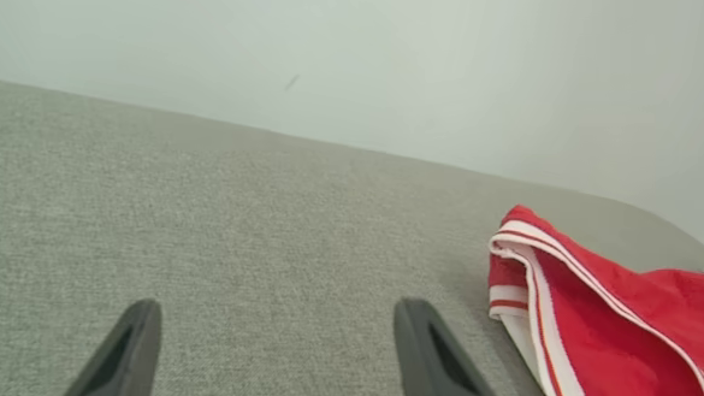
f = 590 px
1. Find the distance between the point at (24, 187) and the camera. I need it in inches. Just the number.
9.0
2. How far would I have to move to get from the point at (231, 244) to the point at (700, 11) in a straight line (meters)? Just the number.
0.689
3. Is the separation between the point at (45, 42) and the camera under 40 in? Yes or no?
Yes
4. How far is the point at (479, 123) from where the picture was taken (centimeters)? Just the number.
70.0
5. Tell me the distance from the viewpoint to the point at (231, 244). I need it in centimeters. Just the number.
25.3
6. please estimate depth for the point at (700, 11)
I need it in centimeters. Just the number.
73.5
